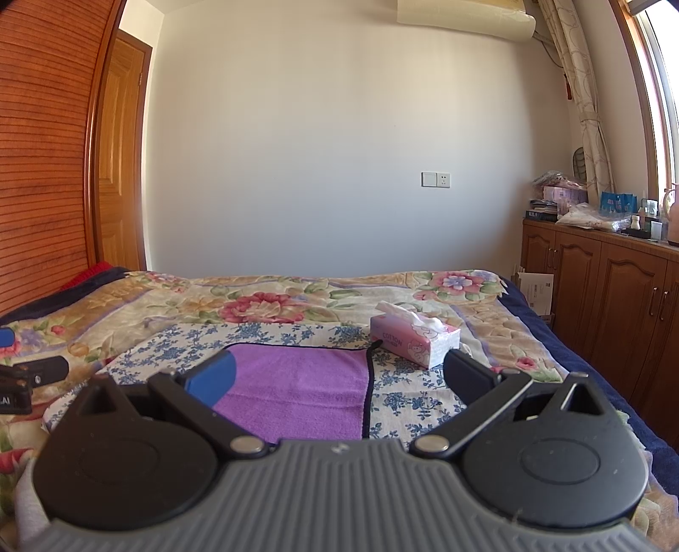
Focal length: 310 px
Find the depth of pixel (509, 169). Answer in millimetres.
approximately 1678 mm
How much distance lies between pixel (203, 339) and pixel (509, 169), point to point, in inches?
approximately 74.3 in
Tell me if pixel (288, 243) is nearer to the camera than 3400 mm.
yes
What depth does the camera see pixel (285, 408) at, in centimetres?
approximately 40.6 cm
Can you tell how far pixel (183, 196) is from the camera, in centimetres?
approximately 187.6 cm
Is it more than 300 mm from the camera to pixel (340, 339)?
yes
